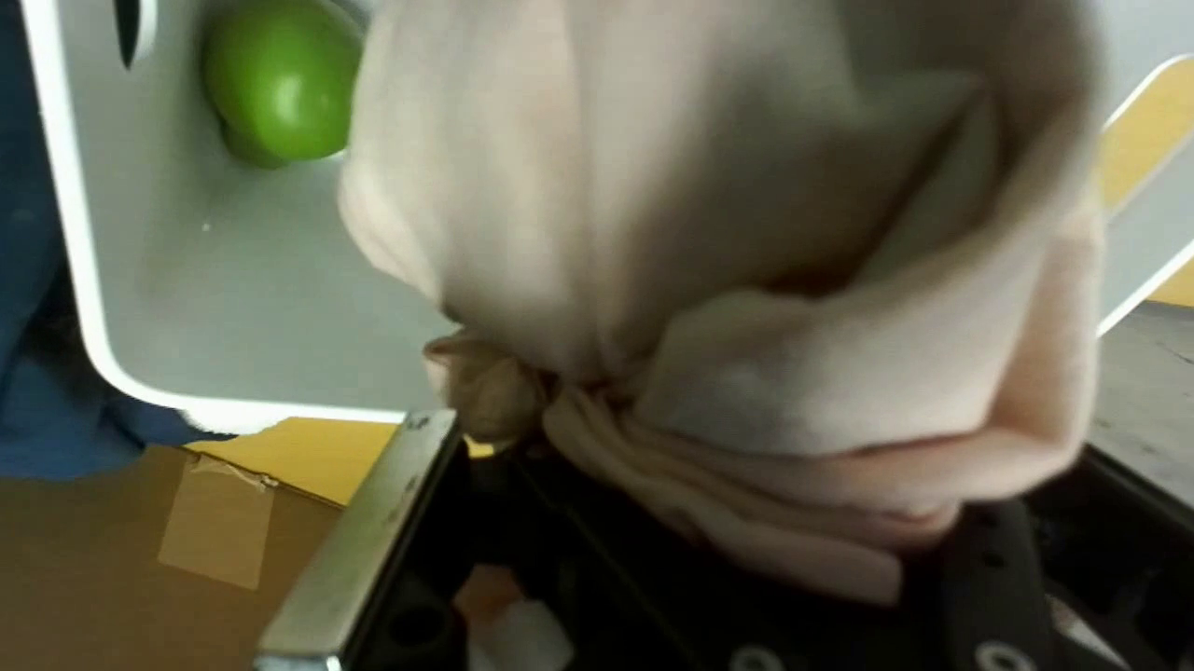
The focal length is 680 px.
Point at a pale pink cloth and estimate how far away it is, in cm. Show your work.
Pixel: (735, 208)
Opposite edges: (434, 301), (1095, 301)
Size in pixels = 1095 − 434 = 661 px
Physical size ≈ 9.4 cm
Distance from the camera = focal length × physical size ÷ size in pixels = 680 × 9.4 ÷ 661 = 9.7 cm
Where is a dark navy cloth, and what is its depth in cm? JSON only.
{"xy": [76, 430], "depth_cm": 25.0}
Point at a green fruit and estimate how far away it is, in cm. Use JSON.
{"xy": [284, 43], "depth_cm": 23.9}
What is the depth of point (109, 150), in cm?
18.5
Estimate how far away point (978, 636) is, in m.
0.07
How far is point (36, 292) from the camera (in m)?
0.22
